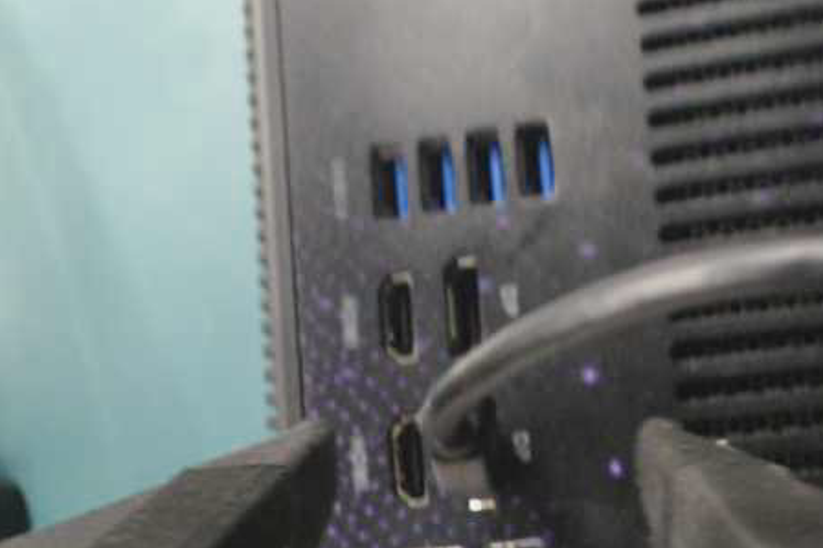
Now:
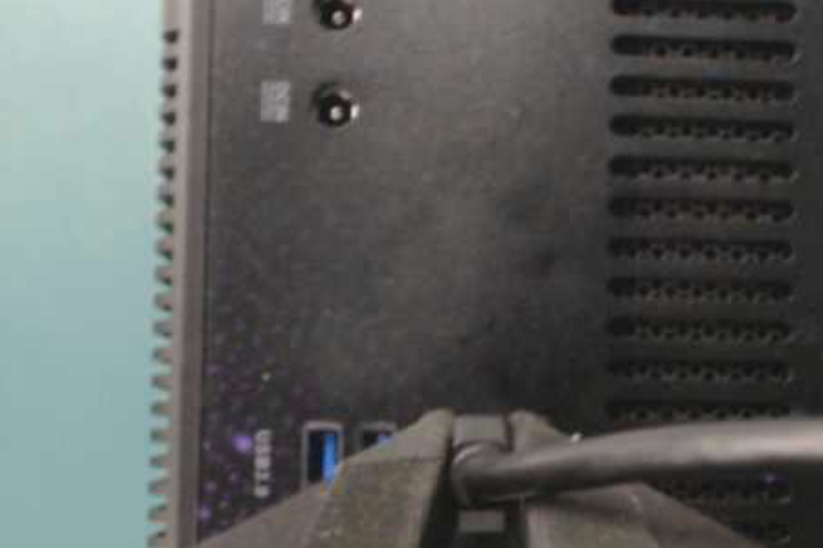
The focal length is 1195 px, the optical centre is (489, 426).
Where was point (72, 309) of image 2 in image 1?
hidden
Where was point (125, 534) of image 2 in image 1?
hidden
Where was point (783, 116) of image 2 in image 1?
out of view
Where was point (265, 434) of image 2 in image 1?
[340, 162]
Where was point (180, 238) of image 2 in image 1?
[258, 10]
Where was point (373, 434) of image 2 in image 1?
[433, 145]
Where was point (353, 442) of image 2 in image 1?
[416, 155]
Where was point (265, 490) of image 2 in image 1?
[344, 210]
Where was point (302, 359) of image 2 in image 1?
[365, 91]
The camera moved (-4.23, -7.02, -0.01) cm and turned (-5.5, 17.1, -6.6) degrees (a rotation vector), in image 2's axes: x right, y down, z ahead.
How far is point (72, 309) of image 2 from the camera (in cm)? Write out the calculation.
In image 1: hidden, so can't triangulate
Estimated depth ≈ 36.1 cm
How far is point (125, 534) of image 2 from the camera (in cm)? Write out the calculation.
In image 1: hidden, so can't triangulate
Estimated depth ≈ 36.2 cm
